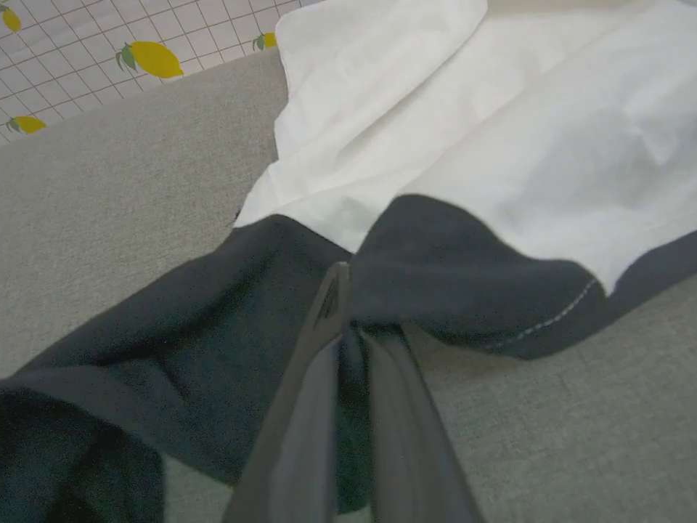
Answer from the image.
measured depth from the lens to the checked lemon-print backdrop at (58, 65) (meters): 0.684
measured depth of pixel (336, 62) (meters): 0.241
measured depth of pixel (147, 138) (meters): 0.257
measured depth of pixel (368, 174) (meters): 0.184
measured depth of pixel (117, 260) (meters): 0.190
